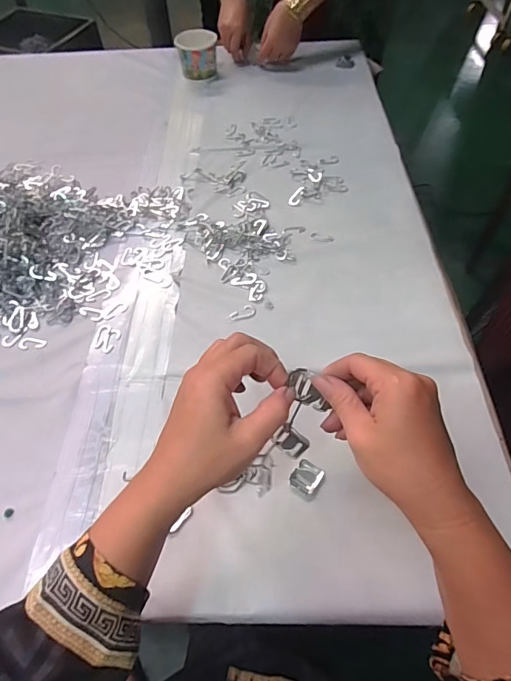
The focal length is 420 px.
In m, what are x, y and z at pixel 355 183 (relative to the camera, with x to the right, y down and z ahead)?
(0.179, -0.281, 0.757)

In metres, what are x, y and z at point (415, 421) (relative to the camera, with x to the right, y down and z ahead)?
(0.095, 0.048, 0.252)

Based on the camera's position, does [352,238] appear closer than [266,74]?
Yes

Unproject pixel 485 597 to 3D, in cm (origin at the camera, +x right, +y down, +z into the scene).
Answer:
(12.9, 14.5, 23.8)

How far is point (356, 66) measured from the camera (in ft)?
3.329

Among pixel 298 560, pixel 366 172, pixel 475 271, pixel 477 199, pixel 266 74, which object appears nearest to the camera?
pixel 298 560

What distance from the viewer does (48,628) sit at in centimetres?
24.1

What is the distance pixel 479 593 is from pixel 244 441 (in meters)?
0.158

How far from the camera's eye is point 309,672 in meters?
0.442

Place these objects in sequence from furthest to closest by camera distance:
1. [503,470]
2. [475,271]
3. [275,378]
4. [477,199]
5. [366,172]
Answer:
1. [477,199]
2. [475,271]
3. [366,172]
4. [503,470]
5. [275,378]

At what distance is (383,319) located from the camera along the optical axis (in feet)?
1.927

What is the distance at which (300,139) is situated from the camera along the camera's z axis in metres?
0.850

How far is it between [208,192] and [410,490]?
0.654 metres

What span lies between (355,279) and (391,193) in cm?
21.0

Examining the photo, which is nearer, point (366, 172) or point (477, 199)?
point (366, 172)

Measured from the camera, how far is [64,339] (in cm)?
59.4

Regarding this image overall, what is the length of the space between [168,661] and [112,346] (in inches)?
15.44

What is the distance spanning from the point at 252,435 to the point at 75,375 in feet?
1.193

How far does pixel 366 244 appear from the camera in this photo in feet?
2.188

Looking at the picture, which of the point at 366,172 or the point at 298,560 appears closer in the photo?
the point at 298,560

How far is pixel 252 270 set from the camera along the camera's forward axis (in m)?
0.648

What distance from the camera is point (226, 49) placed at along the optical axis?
1041 millimetres

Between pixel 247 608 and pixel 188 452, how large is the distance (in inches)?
9.33
